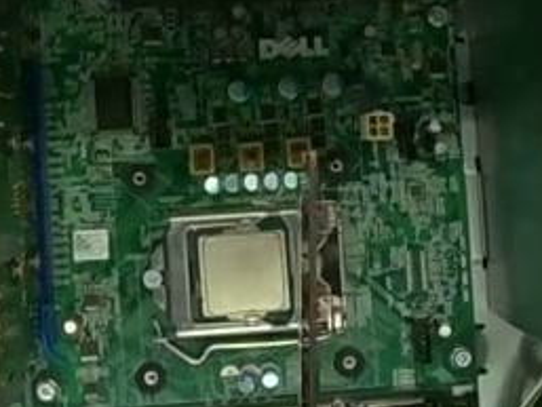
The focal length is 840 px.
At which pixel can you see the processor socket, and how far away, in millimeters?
[233, 270], 316 millimeters

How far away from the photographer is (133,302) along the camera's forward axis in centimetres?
32.0

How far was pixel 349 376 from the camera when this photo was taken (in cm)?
32.7

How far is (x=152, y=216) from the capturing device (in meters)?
0.32

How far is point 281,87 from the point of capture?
12.32 inches

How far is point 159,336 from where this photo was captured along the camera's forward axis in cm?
32.0

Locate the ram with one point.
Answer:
(311, 308)

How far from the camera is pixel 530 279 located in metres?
0.29

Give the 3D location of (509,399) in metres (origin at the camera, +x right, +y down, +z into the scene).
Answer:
(0.095, 0.077, 0.341)

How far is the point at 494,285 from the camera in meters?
0.33

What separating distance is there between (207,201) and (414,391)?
0.353 ft

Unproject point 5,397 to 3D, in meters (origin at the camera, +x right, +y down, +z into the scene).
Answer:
(-0.083, 0.060, 0.265)

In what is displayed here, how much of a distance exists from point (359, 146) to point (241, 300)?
74mm

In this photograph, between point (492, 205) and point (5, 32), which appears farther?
point (492, 205)

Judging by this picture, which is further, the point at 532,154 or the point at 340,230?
the point at 340,230

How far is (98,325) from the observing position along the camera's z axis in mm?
319

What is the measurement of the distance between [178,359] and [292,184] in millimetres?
79
